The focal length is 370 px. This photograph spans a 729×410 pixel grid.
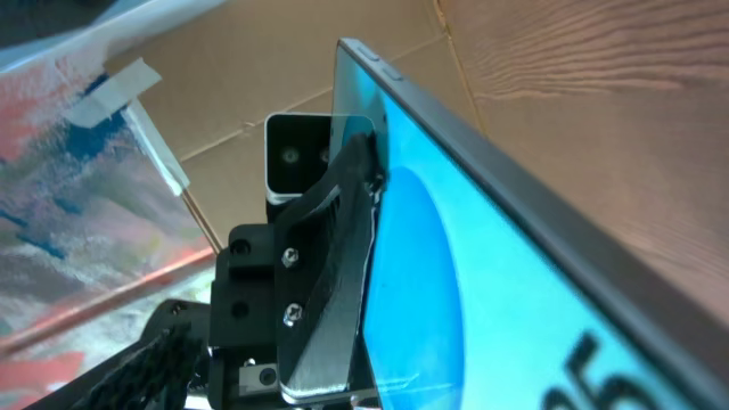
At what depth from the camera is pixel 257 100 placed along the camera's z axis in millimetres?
704

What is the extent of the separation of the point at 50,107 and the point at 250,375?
81.8 centimetres

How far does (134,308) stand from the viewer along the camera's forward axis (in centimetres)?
81.7

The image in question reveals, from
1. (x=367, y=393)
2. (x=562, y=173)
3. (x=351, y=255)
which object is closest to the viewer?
(x=351, y=255)

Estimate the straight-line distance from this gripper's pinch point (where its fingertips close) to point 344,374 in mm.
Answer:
21

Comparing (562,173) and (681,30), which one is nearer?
(681,30)

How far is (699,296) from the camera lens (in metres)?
0.360

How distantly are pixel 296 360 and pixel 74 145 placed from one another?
2.706ft

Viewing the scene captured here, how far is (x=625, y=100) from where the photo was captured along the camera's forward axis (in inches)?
13.39

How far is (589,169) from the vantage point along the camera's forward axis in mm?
446

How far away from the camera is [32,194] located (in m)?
0.732

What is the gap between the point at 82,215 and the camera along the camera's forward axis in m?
0.752

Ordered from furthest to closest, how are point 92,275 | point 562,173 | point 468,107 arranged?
point 92,275
point 468,107
point 562,173

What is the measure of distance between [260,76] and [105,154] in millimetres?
344

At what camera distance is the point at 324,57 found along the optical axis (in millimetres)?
688

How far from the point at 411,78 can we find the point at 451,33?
105mm

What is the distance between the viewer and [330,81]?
0.697 metres

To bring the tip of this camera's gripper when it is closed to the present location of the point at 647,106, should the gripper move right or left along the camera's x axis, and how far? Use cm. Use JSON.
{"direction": "right", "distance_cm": 25.1}

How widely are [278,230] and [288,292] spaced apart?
2.2cm

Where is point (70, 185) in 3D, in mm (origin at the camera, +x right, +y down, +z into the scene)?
(-582, -36, 733)

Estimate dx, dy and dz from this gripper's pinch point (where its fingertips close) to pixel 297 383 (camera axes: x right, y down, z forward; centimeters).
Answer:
(-1.8, 1.8, 1.3)

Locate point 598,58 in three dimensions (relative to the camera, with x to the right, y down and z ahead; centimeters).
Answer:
(22.7, -13.8, 35.1)

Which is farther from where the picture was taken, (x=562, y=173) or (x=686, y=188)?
(x=562, y=173)

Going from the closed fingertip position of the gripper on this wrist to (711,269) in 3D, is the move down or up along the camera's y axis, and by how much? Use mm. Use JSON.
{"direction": "down", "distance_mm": 25}

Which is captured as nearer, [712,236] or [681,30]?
[681,30]

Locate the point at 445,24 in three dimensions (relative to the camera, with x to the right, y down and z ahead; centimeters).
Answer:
(15.6, -32.9, 67.7)

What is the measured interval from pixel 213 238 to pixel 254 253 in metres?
0.687
